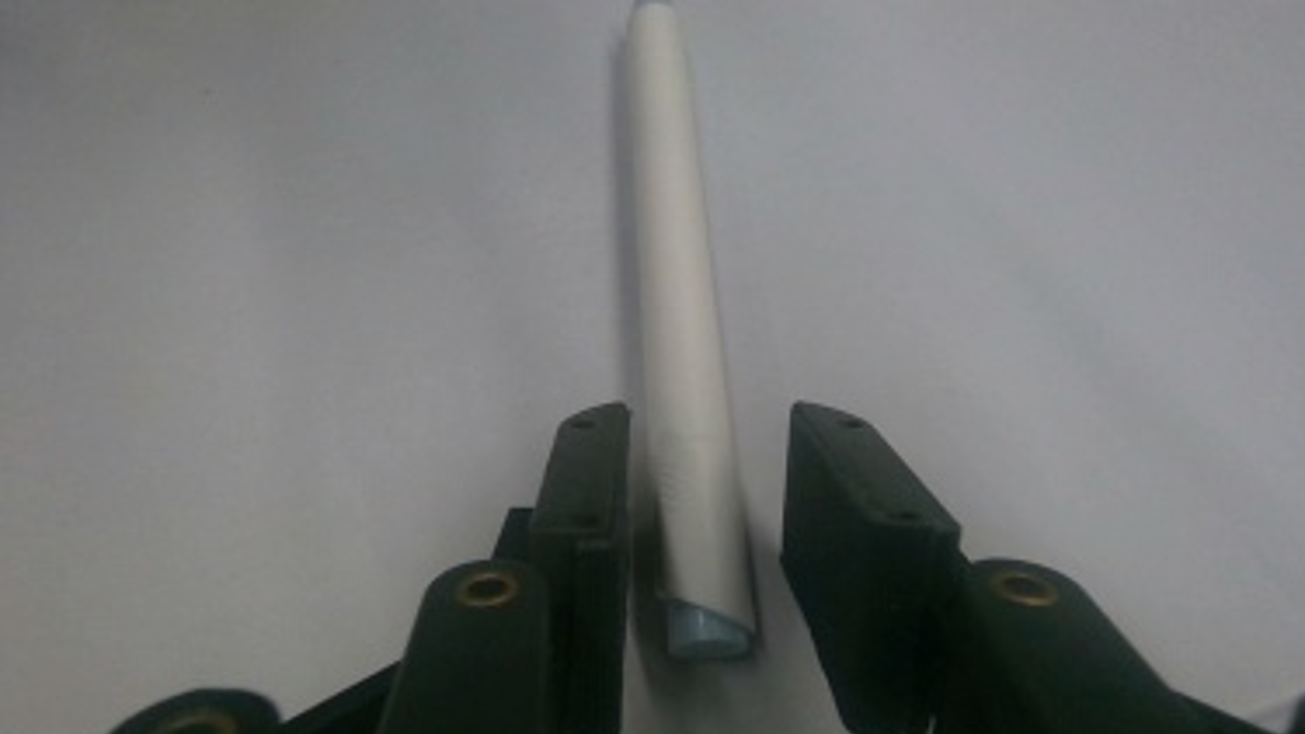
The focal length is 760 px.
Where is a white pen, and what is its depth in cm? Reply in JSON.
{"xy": [690, 429], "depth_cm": 11.2}
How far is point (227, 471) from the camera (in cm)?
11.4
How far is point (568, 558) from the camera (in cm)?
7.0
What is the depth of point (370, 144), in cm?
15.5
